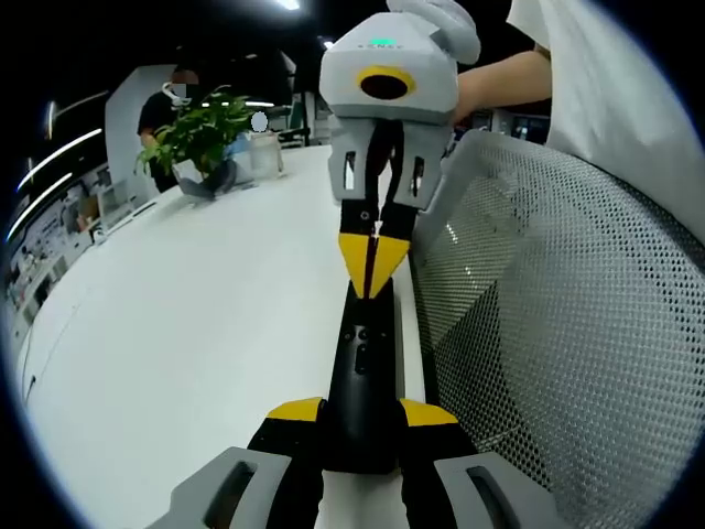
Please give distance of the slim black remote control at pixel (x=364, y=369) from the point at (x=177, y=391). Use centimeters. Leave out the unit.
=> 14.5
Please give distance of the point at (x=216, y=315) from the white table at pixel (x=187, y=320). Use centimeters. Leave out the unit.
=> 3.5
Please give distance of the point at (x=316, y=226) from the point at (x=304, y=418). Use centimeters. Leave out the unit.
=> 27.0
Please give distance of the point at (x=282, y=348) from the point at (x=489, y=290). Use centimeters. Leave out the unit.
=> 16.9
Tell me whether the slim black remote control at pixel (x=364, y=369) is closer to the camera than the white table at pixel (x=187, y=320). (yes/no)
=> Yes
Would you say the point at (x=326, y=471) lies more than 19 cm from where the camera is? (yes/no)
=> No
